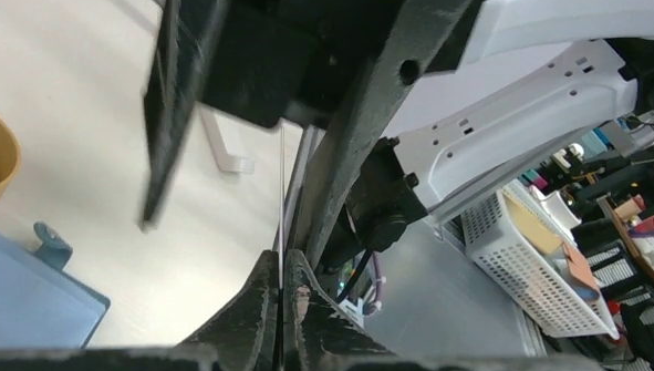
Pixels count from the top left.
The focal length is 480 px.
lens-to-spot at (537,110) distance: 16.5 in
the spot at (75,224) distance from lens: 13.6 in
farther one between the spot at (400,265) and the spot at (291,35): the spot at (400,265)
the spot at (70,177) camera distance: 14.4 in
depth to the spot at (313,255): 6.5 in
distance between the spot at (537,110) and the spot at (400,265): 12.5 in
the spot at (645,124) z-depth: 36.4 in
